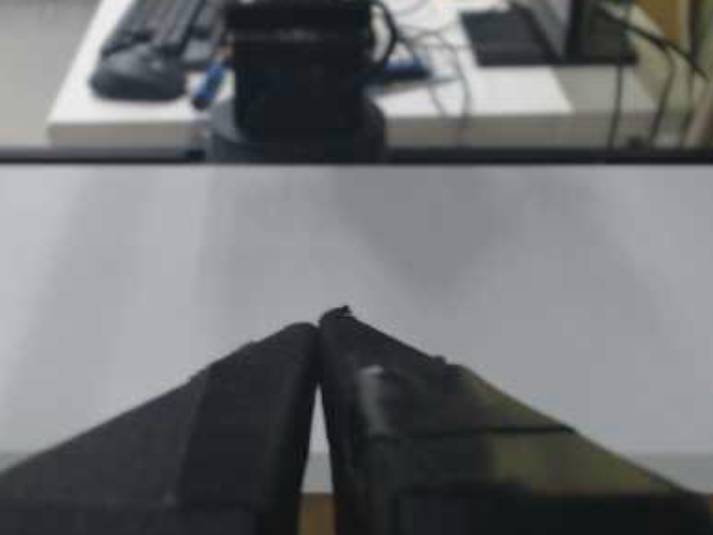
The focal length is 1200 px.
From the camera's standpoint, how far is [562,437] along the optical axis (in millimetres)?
107

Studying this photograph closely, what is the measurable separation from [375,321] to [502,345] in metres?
0.05

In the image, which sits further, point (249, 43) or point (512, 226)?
point (249, 43)

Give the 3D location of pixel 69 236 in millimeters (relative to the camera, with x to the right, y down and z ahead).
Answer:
(-124, -14, 514)

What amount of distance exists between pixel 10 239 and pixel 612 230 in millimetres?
257

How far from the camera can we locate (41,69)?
8.680 feet

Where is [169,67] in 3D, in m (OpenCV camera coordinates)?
(-0.181, -0.193, 1.166)

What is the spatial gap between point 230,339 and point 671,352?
0.16 m

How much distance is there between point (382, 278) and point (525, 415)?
0.36m

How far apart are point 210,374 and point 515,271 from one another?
367 mm

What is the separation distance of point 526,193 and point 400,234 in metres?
0.07

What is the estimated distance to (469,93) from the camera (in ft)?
3.72

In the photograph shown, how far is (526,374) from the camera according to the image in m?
0.41

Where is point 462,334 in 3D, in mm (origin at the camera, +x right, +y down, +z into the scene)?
(38, 24, 439)

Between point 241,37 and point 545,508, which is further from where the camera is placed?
point 241,37

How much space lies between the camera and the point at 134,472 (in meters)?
0.10

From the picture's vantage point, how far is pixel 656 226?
20.60 inches

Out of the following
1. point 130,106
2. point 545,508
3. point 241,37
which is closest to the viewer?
point 545,508

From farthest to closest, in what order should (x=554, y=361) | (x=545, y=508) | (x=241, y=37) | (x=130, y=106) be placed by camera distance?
(x=130, y=106) > (x=241, y=37) > (x=554, y=361) > (x=545, y=508)

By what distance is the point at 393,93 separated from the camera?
3.693 feet

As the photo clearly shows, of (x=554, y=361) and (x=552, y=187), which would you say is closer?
(x=554, y=361)

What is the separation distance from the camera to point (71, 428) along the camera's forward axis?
1.267ft

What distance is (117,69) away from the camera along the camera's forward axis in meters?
1.15
